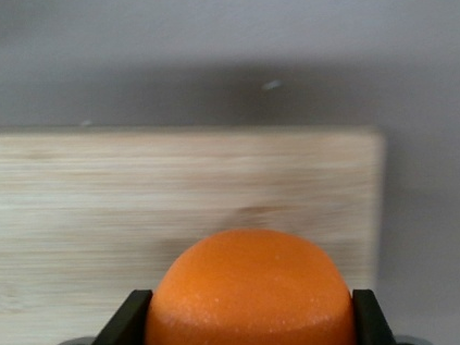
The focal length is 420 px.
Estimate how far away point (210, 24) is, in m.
0.184
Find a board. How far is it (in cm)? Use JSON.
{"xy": [53, 222], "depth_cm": 19.3}
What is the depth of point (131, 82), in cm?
19.0
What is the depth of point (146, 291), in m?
0.157
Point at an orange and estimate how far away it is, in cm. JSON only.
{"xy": [251, 321], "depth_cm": 12.3}
